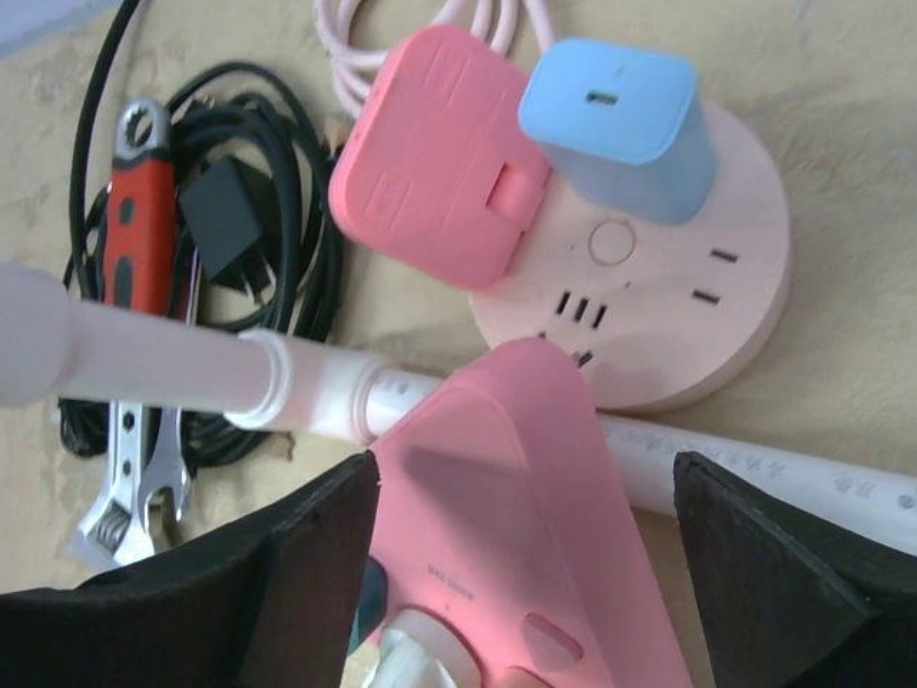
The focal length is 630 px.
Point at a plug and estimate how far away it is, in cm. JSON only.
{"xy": [616, 121], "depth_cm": 14.7}
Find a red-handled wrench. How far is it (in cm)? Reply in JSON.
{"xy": [138, 215], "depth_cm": 27.7}
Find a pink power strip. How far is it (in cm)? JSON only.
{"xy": [546, 574], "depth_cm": 14.5}
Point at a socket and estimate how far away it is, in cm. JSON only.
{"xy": [662, 287], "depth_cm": 18.0}
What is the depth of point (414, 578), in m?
0.17
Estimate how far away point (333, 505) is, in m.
0.11
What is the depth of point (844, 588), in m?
0.07
